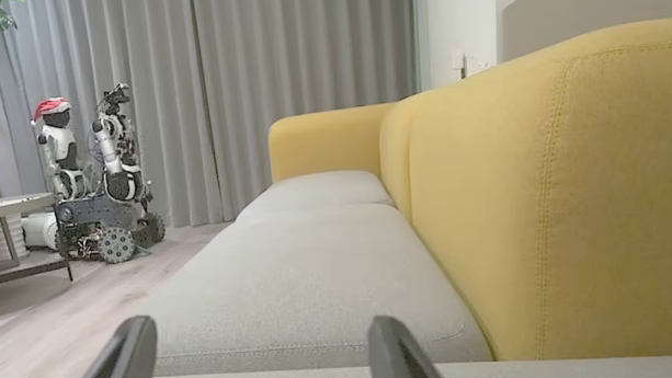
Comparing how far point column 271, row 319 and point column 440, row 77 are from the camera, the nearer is point column 271, row 319.
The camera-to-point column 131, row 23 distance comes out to 385.2 cm.
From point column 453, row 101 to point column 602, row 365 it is 67.3 cm.
